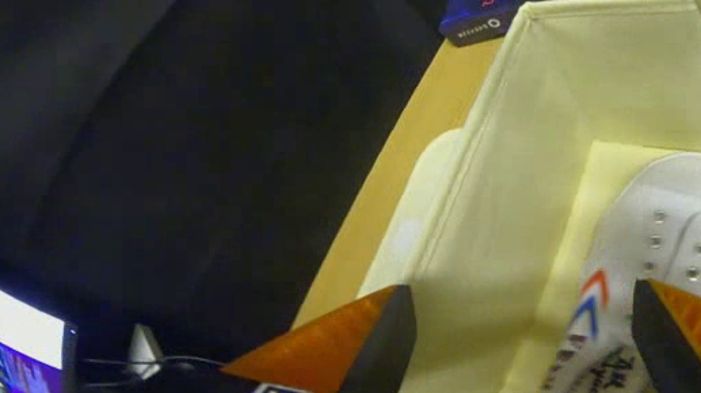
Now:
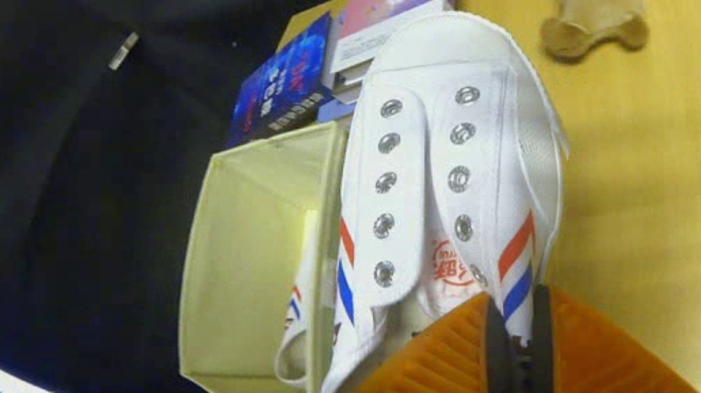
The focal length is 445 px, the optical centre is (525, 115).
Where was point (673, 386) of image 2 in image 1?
on the gripper
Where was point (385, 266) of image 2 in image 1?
moved
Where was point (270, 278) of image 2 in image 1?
[535, 246]
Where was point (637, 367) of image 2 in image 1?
on the gripper
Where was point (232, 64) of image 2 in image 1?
out of view
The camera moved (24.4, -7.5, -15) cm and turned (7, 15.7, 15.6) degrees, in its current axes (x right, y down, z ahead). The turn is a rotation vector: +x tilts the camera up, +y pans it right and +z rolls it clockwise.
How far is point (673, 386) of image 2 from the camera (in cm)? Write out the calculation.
In image 1: it moves with the camera, so can't triangulate
Estimated depth ~ 7.8 cm
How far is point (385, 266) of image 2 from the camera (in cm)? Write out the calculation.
In image 1: it moved, so can't triangulate
Estimated depth ~ 12.8 cm
